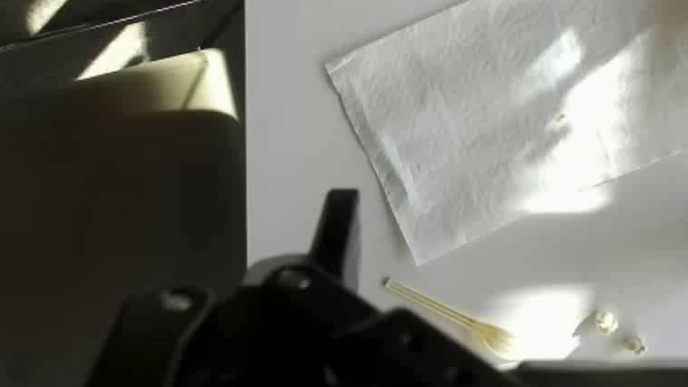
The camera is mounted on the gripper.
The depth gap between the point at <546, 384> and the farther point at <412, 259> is 44.9 centimeters.
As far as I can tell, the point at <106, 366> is 9.9 centimeters from the camera.
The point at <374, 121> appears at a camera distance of 49.2 centimeters.
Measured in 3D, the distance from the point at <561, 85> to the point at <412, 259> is 18.0 centimeters.
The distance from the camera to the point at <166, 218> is 83.1 centimeters.
